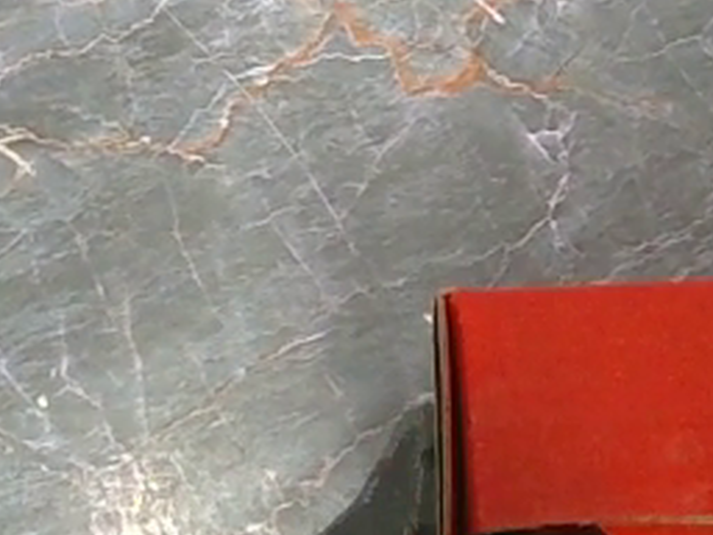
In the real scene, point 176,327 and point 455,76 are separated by 7cm, point to point.
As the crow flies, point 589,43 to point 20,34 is 10cm.
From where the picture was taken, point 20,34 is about 21cm away.
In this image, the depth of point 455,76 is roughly 20cm.
